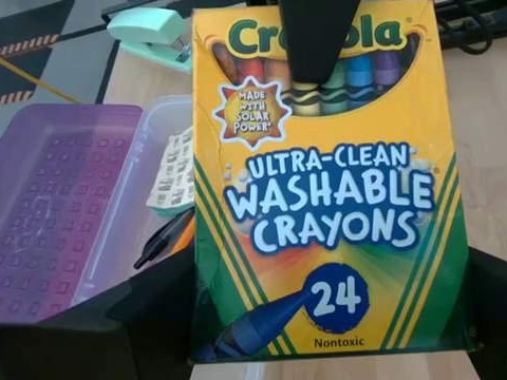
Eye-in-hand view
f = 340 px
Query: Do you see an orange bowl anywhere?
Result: No.
Query: Do you have the translucent purple ribbed lid in sight?
Result: Yes.
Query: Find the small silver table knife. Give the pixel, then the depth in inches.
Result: Not in frame.
